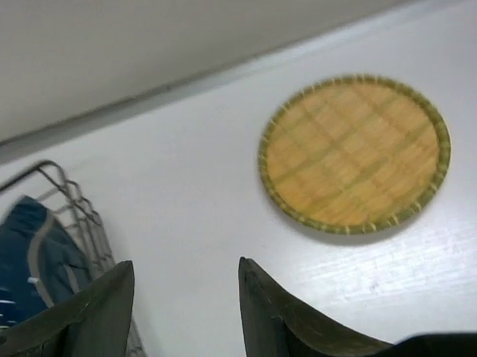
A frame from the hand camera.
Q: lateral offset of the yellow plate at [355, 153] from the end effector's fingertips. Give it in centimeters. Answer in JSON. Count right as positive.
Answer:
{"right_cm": 16.3}
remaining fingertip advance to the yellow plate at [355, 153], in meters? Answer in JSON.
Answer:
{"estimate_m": 0.220}
